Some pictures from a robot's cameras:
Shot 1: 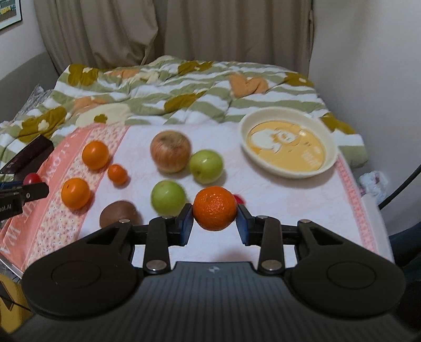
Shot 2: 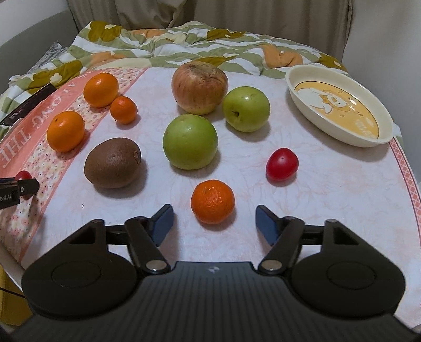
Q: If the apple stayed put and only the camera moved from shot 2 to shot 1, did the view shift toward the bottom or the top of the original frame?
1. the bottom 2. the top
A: 2
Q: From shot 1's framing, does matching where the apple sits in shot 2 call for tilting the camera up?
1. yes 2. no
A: 2
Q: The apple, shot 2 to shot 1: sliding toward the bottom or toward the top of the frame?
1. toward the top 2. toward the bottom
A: 2
